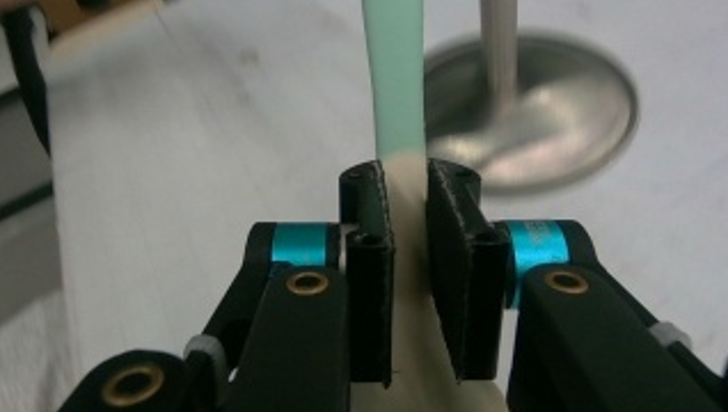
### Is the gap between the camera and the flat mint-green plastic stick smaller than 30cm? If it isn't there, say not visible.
yes

